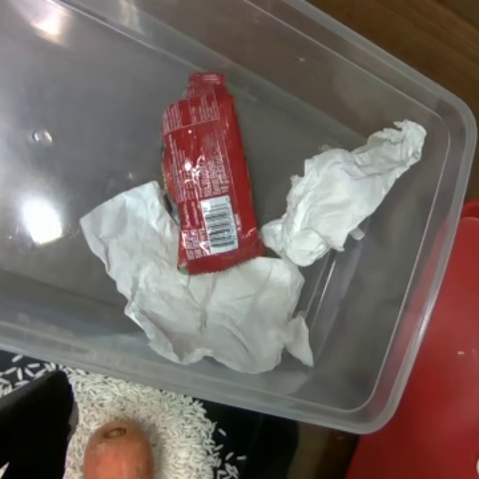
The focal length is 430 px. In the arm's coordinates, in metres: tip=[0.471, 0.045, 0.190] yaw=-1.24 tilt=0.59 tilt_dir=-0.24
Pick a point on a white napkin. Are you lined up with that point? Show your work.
White napkin: at (216, 314)
Where the gripper would land: (187, 308)
Gap right in the image ~ 0.018 m
Gap up in the image ~ -0.005 m
Image right, in the arm's axes = (cos(yaw), sin(yaw)) = (cos(-1.24), sin(-1.24)) = (0.325, -0.946)
Image up, in the arm's axes = (-sin(yaw), cos(yaw)) = (0.946, 0.325)
Move = gap right * image right + gap up * image up = 0.018 * (0.325, -0.946) + (-0.005) * (0.946, 0.325) = (0.001, -0.019) m
New position = tip + move = (0.471, 0.045) + (0.001, -0.019) = (0.472, 0.026) m
Length of the move = sqrt(0.001**2 + (-0.019)**2) = 0.019 m
Lined up (within 0.02 m)? 0.019 < 0.02, so yes
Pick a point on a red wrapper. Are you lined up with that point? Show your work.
Red wrapper: at (204, 166)
Where the gripper would land: (187, 308)
Gap right in the image ~ 0.008 m
Gap up in the image ~ 0.081 m
Image right, in the arm's axes = (cos(yaw), sin(yaw)) = (cos(-1.24), sin(-1.24)) = (0.325, -0.946)
Image up, in the arm's axes = (-sin(yaw), cos(yaw)) = (0.946, 0.325)
Move = gap right * image right + gap up * image up = 0.008 * (0.325, -0.946) + 0.081 * (0.946, 0.325) = (0.079, 0.019) m
New position = tip + move = (0.471, 0.045) + (0.079, 0.019) = (0.550, 0.064) m
Length of the move = sqrt(0.079**2 + 0.019**2) = 0.081 m
Lined up (within 0.02 m)? 0.081 >= 0.02, so no
